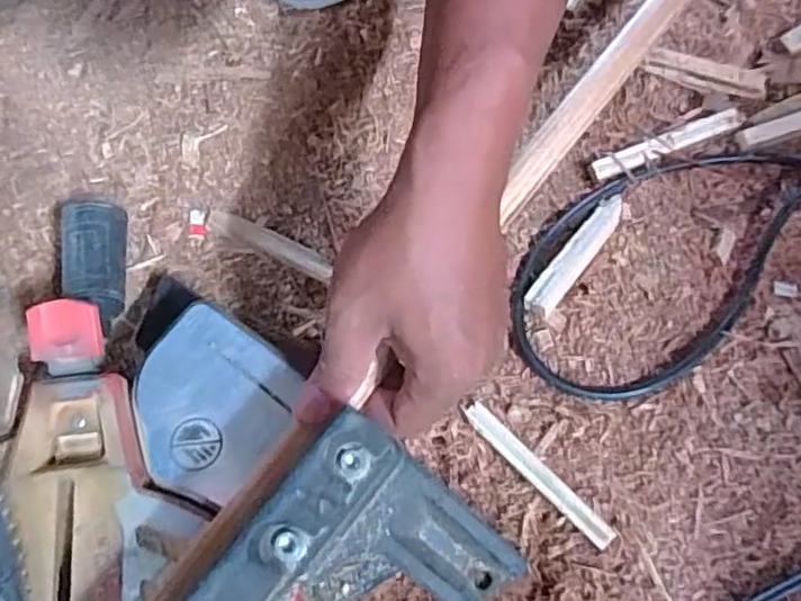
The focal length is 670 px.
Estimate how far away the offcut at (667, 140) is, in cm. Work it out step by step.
Edges: (590, 173), (742, 114)
Actual size: about 11.2 cm
Size in the image = sqrt((742 - 590)^2 + (173 - 114)^2) = 163 px
Distance from the camera = focal length * actual size / size in the image = 670 * 11.2 / 163 = 46.0 cm
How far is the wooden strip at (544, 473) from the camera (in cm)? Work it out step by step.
Edges: (466, 405), (610, 543)
Actual size: about 11.7 cm
Size in the image = sqrt((610 - 466)^2 + (543 - 405)^2) = 199 px
Distance from the camera = focal length * actual size / size in the image = 670 * 11.7 / 199 = 39.4 cm
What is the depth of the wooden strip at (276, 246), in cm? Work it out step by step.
Edges: (206, 216), (332, 272)
Actual size: about 9.3 cm
Size in the image = sqrt((332 - 206)^2 + (272 - 216)^2) = 138 px
Distance from the camera = focal length * actual size / size in the image = 670 * 9.3 / 138 = 45.2 cm
